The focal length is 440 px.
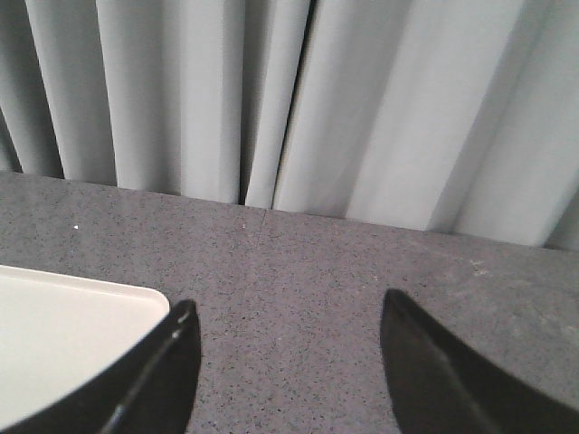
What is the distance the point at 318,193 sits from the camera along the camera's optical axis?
67.2 centimetres

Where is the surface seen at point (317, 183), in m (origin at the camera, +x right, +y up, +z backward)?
(0.047, 0.034, -0.660)

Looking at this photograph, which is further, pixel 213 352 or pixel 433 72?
pixel 433 72

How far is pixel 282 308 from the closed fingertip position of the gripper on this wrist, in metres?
0.416

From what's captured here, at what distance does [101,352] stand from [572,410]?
0.462m

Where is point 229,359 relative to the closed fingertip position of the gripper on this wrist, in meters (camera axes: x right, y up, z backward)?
(-0.062, -0.126, -0.345)

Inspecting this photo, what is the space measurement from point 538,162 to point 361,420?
0.422m

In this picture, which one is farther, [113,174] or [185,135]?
[113,174]

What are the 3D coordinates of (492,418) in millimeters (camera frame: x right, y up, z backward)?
(28, -29, -62)

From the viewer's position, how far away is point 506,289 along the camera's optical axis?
0.588 m

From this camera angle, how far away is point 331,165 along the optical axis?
646mm

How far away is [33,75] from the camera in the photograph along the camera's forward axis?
625 millimetres

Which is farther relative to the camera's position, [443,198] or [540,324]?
[443,198]

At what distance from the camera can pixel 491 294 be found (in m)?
0.578

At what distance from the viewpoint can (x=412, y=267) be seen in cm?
60.4

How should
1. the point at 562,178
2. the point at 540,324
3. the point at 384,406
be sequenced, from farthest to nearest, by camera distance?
the point at 562,178 → the point at 540,324 → the point at 384,406

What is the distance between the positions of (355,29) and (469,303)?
1.189ft

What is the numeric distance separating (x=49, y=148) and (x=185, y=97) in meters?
0.251

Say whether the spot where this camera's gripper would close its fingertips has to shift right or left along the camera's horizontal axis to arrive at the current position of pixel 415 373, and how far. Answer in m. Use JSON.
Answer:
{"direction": "right", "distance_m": 0.023}

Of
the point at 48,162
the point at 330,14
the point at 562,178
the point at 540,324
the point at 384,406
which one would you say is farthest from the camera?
the point at 48,162

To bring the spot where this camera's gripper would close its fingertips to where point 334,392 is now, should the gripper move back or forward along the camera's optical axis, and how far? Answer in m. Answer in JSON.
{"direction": "forward", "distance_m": 0.328}

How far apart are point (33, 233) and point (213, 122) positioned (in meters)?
0.272

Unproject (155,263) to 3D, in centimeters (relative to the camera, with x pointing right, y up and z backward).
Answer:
(-16.4, -7.1, -55.8)

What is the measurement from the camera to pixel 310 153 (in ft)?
2.027

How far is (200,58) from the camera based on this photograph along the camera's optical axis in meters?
0.557

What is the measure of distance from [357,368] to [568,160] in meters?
0.395

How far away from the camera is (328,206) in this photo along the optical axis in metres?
0.697
